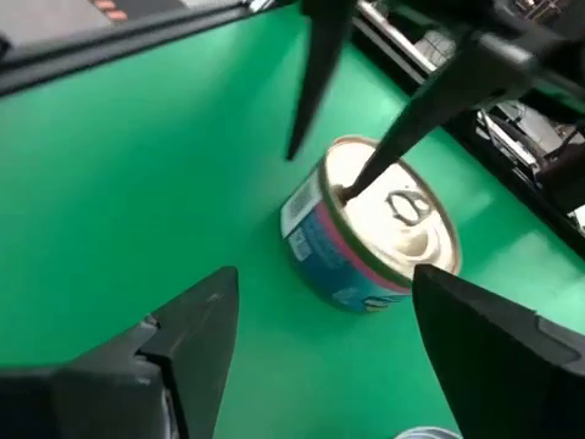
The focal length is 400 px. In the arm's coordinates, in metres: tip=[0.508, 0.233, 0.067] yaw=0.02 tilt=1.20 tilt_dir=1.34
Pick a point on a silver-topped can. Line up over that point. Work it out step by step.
Silver-topped can: pixel (358, 243)
Going straight down, the gripper lands at: (220, 366)
Error right in the image ≈ 0.037 m
Error up in the image ≈ 0.045 m
Image right, in the arm's axes = (cos(yaw), sin(yaw)) = (cos(0.02), sin(0.02)) = (1.000, 0.020)
Image up, in the arm's axes = (-sin(yaw), cos(yaw)) = (-0.020, 1.000)
Move = error right * image right + error up * image up = 0.037 * (1.000, 0.020) + 0.045 * (-0.020, 1.000) = (0.036, 0.046) m
Goal = tip + move = (0.508, 0.233) + (0.036, 0.046) = (0.544, 0.279) m
Length of the move = sqrt(0.036^2 + 0.046^2) = 0.058 m
Lined up before the move (within 0.02 m)? 0.058 >= 0.02, so no
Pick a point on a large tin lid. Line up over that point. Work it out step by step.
Large tin lid: pixel (396, 218)
Going straight down, the gripper lands at: (220, 366)
Error right in the image ≈ 0.060 m
Error up in the image ≈ 0.068 m
Image right, in the arm's axes = (cos(yaw), sin(yaw)) = (cos(0.02), sin(0.02)) = (1.000, 0.020)
Image up, in the arm's axes = (-sin(yaw), cos(yaw)) = (-0.020, 1.000)
Move = error right * image right + error up * image up = 0.060 * (1.000, 0.020) + 0.068 * (-0.020, 1.000) = (0.059, 0.069) m
Goal = tip + move = (0.508, 0.233) + (0.059, 0.069) = (0.567, 0.302) m
Length of the move = sqrt(0.059^2 + 0.069^2) = 0.091 m
Lined up before the move (within 0.02 m)? 0.091 >= 0.02, so no
